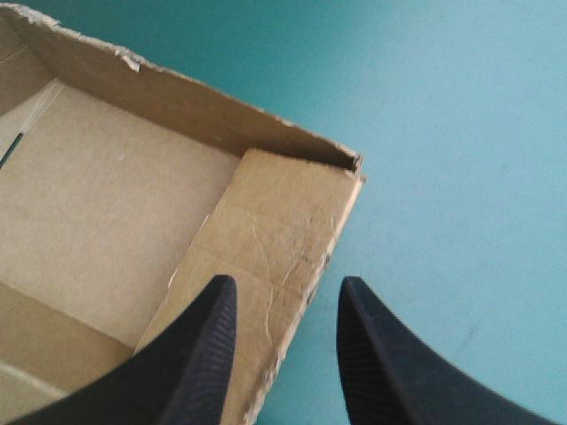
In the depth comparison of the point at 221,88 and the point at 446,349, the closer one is the point at 446,349.
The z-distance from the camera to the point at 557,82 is 15.7 in.
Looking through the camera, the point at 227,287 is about 4.2 in away.
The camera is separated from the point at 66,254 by 13.4 in.
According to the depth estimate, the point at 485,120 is 15.3 in from the camera.
